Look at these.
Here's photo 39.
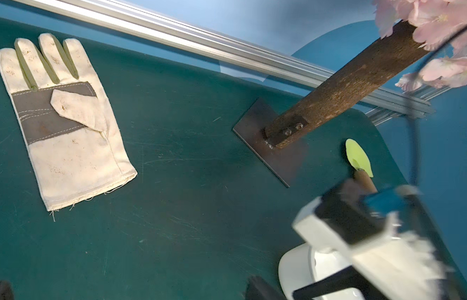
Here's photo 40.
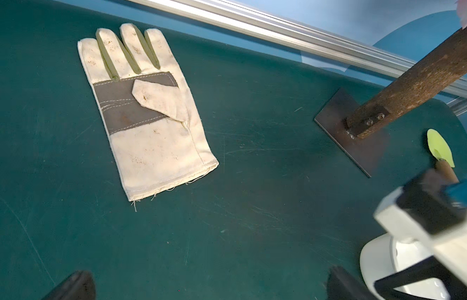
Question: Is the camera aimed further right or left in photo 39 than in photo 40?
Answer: Right

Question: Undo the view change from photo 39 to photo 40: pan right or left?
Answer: Right

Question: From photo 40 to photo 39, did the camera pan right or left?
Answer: Right

